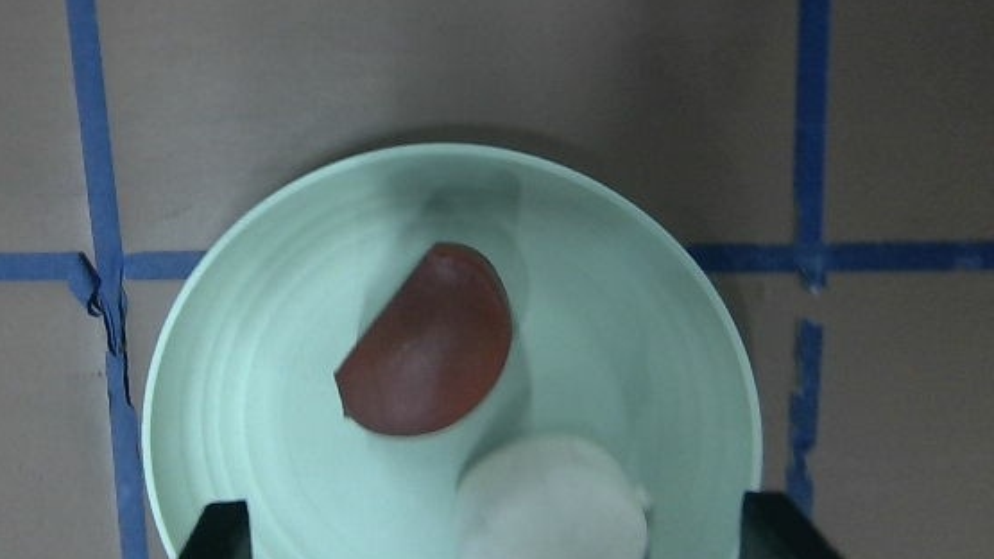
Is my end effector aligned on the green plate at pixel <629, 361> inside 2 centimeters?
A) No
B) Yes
A
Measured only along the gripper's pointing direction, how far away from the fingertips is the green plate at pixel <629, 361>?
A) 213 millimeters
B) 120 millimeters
B
